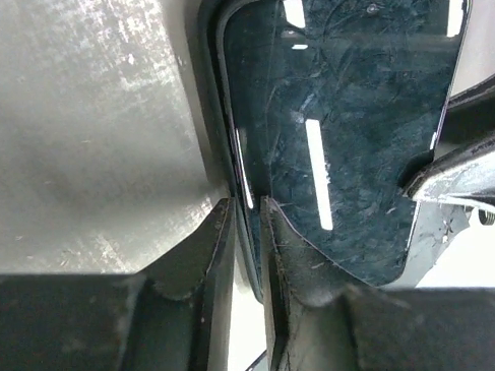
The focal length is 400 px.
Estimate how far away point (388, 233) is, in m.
0.178
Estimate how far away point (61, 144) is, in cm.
10.7
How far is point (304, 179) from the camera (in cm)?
14.9
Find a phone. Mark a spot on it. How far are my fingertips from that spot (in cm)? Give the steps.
Where the fingertips would meet: at (246, 208), depth ≈ 14.9 cm
Phone: at (336, 65), depth ≈ 12.4 cm
Ahead = object depth − fingertip depth = 12.4 − 14.9 = -2.5 cm
Right of the fingertips ≈ 2.8 cm
Down from the fingertips ≈ -4.8 cm
Total distance = √(ahead² + right² + down²) = √((-2.5)² + 2.8² + (-4.8)²) = 6.1 cm
